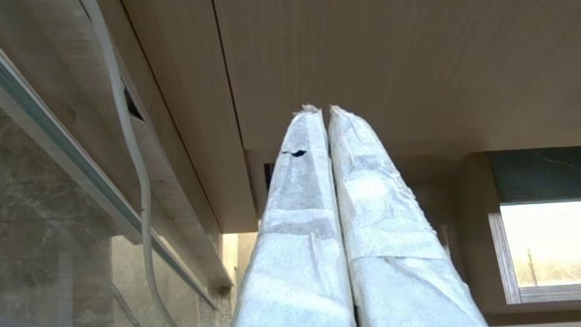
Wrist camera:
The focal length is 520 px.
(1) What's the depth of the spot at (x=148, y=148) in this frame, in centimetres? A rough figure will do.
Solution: 39cm
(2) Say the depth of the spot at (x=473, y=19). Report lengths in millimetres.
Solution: 344mm
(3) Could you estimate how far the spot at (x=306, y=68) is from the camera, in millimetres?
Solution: 385mm
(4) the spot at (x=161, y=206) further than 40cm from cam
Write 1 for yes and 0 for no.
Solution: 1
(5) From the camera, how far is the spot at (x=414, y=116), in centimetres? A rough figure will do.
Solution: 47cm
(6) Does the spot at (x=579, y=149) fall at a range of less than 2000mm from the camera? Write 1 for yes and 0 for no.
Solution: 1
